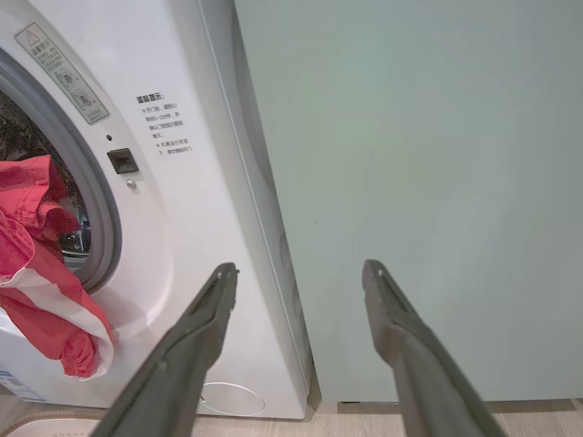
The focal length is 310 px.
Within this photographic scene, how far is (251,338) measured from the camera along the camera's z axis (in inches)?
15.38

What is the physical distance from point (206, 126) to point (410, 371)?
0.733ft

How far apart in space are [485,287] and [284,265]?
210 millimetres

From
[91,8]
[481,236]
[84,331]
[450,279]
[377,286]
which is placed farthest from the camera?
[84,331]

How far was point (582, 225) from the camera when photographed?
26.3 centimetres

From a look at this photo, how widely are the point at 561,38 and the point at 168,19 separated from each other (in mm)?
256

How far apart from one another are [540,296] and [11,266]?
538 millimetres

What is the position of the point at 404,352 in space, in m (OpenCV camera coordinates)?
(0.027, 0.032, 0.072)

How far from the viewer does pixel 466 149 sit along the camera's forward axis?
236mm

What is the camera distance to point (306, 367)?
48.3 centimetres

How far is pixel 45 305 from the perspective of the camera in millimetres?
331

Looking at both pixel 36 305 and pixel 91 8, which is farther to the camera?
pixel 36 305

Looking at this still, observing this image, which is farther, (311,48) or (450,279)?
(450,279)

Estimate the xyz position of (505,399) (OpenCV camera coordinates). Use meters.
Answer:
(0.304, 0.258, 0.425)

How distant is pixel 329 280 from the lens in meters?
0.326

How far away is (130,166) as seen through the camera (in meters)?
0.291

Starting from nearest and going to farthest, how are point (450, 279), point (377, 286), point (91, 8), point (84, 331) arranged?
point (377, 286) → point (91, 8) → point (450, 279) → point (84, 331)

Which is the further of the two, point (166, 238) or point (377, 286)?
point (166, 238)

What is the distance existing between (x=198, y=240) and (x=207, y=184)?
0.215ft

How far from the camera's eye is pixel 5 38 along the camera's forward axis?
0.783 feet

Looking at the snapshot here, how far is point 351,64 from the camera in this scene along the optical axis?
8.35 inches

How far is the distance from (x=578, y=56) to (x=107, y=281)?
508 mm

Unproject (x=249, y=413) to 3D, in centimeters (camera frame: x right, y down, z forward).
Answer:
(-7.1, 33.0, 51.6)
